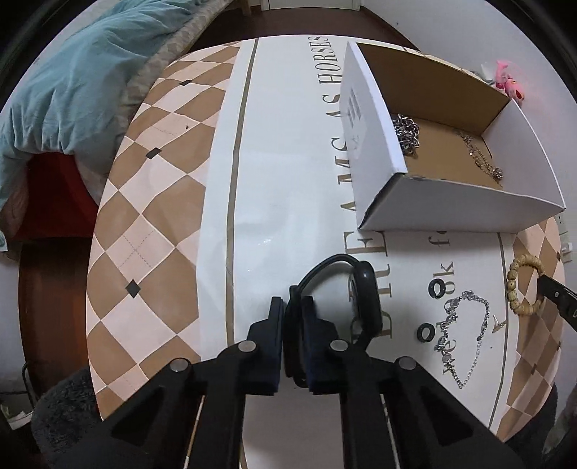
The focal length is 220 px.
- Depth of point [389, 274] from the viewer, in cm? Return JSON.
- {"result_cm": 13.1}
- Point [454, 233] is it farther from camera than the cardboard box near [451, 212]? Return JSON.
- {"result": true}
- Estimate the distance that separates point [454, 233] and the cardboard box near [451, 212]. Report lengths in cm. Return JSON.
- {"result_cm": 5.1}
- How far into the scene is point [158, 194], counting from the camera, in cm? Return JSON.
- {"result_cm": 15.4}
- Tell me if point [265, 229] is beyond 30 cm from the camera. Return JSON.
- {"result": false}
